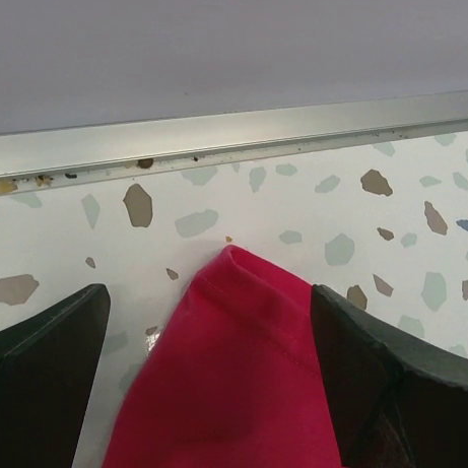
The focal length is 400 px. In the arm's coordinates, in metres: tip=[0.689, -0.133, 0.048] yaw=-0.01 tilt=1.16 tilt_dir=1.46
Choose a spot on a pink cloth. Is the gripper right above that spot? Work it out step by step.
Pink cloth: at (226, 394)
Going straight down, the gripper lands at: (198, 299)
Gap right in the image ≈ 0.012 m
Gap up in the image ≈ -0.038 m
Image right, in the arm's axes = (cos(yaw), sin(yaw)) = (cos(-0.01), sin(-0.01)) = (1.000, -0.010)
Image up, in the arm's axes = (-sin(yaw), cos(yaw)) = (0.010, 1.000)
Move = gap right * image right + gap up * image up = 0.012 * (1.000, -0.010) + (-0.038) * (0.010, 1.000) = (0.012, -0.038) m
Target = tip + move = (0.689, -0.133) + (0.012, -0.038) = (0.701, -0.171) m
Distance to move = sqrt(0.012^2 + (-0.038)^2) = 0.040 m
Lined up (within 0.02 m)? 0.040 >= 0.02, so no
